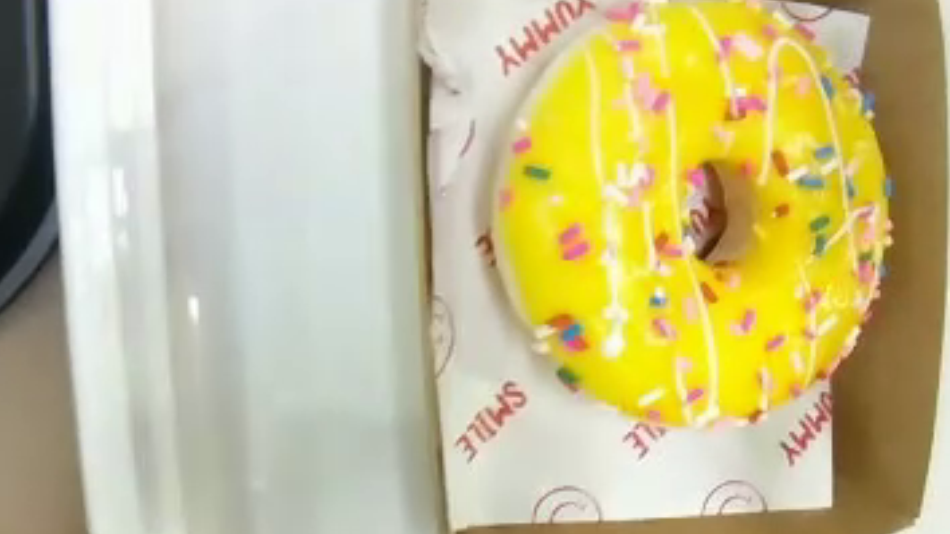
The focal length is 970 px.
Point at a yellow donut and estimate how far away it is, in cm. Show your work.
Pixel: (680, 97)
Edge pixels: (692, 4), (692, 425)
Span in the image = 425 - 4 = 421 px
Actual span ≈ 8.8 cm
Depth = focal length * actual span / span in the image = 970 * 8.8 / 421 = 20.3 cm
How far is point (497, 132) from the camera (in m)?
0.20
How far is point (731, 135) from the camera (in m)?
0.19
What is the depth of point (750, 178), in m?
0.20
